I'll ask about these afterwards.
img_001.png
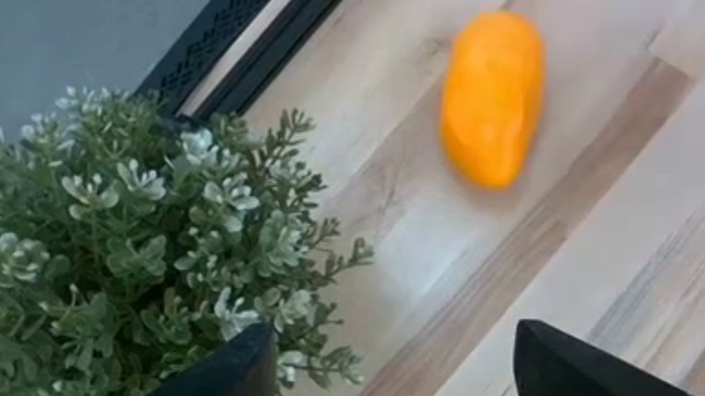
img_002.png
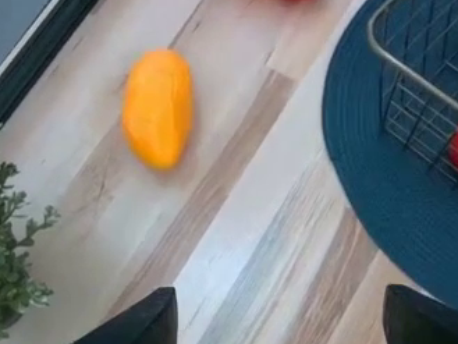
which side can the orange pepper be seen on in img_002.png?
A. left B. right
A
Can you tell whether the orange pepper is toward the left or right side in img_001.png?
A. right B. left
A
